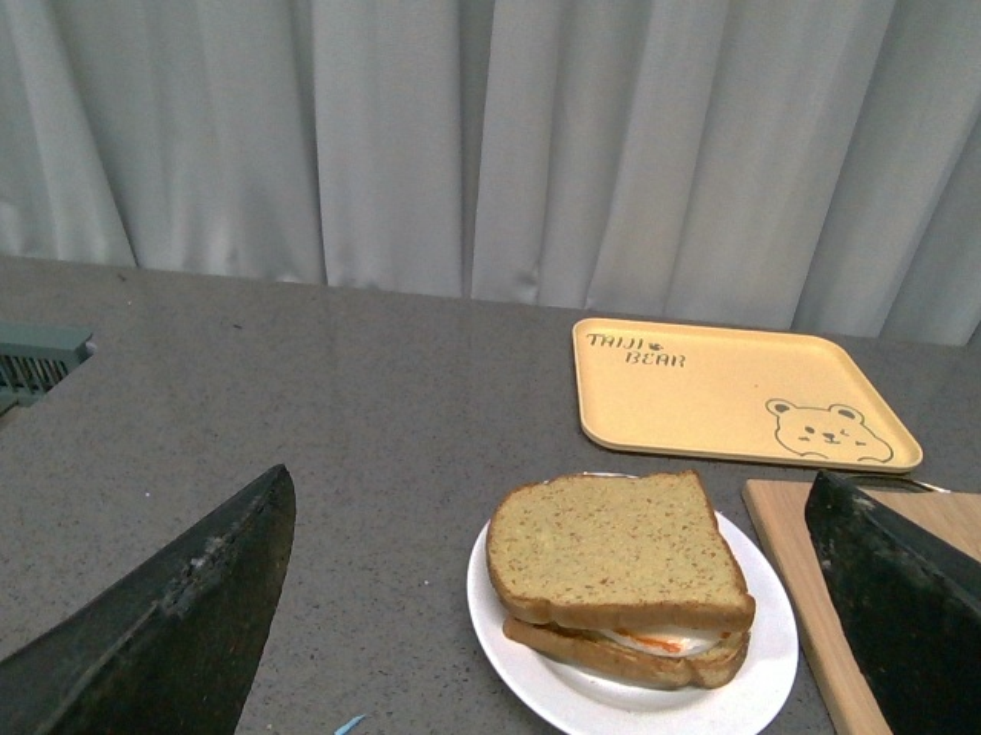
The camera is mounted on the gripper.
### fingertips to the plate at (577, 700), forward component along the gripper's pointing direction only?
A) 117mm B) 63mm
A

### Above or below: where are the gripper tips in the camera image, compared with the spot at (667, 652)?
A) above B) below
A

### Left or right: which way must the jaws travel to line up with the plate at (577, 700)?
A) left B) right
B

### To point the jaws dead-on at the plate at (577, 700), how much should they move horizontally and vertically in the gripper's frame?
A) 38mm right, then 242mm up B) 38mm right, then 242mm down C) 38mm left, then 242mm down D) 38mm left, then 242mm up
B

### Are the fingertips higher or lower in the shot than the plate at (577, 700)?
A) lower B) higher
B

